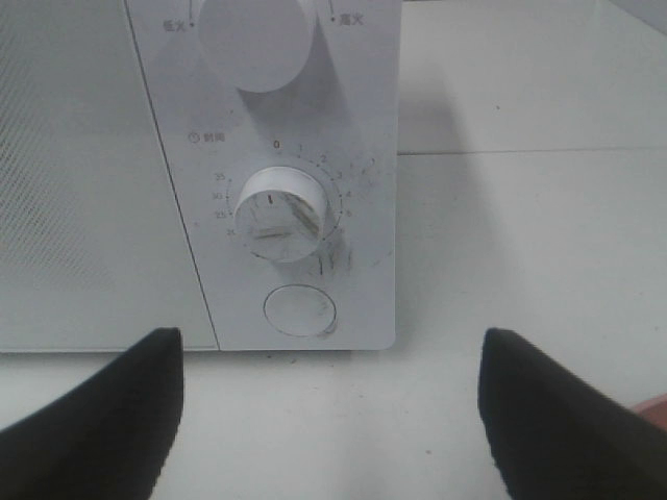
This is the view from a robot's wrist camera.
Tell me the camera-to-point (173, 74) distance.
~19.1 centimeters
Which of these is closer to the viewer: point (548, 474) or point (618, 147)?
point (548, 474)
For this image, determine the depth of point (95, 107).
~20.2 centimeters
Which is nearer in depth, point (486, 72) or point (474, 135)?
point (474, 135)
